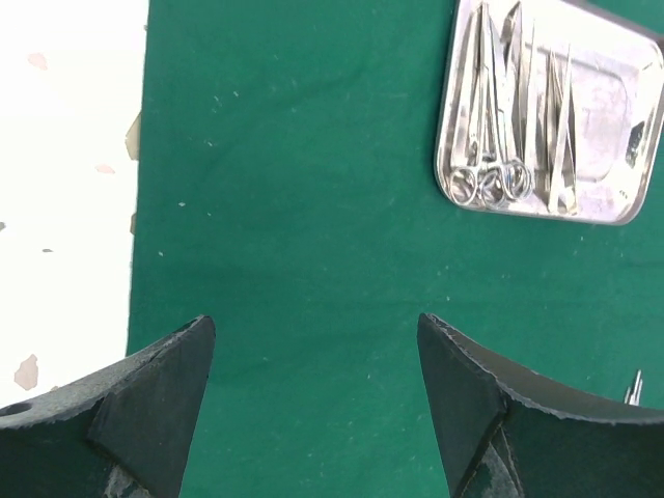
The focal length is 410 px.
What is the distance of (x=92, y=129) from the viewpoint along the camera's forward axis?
0.205 metres

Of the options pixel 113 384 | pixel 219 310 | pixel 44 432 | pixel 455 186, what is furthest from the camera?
pixel 455 186

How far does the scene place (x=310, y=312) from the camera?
27.0 cm

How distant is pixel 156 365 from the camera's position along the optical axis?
0.319ft

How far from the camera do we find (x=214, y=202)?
0.234 m

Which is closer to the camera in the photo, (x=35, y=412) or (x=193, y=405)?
(x=35, y=412)

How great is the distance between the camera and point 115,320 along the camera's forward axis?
22.5cm

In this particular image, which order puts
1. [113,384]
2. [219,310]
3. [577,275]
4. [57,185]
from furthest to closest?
[577,275] > [219,310] > [57,185] > [113,384]

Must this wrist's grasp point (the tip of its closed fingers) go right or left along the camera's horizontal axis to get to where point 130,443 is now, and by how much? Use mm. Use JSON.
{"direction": "left", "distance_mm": 36}

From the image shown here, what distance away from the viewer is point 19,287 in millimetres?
205

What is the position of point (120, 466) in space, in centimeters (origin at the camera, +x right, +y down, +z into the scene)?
(-4.4, 4.3, 8.1)

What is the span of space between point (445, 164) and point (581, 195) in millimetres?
155

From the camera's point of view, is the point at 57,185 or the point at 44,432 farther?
the point at 57,185

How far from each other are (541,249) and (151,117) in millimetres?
313

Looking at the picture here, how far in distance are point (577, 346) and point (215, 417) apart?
1.111ft

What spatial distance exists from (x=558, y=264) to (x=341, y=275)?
0.213m

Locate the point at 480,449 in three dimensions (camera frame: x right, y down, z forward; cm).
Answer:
(3.1, 4.3, 8.7)

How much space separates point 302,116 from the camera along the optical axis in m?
0.246

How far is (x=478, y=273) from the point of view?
32.3 cm

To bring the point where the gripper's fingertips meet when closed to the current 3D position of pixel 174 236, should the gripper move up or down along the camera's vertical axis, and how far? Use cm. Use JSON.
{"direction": "up", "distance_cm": 3.4}

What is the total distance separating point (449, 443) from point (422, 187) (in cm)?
20.7

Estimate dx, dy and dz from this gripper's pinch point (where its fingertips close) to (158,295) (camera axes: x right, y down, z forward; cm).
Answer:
(-9.5, 0.0, 8.2)

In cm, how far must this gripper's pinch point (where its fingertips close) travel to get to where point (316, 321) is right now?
12.7

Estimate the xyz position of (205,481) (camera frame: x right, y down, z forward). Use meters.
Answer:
(-0.087, 0.150, 0.262)

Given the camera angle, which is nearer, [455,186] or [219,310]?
[219,310]

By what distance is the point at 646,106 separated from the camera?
0.370 m
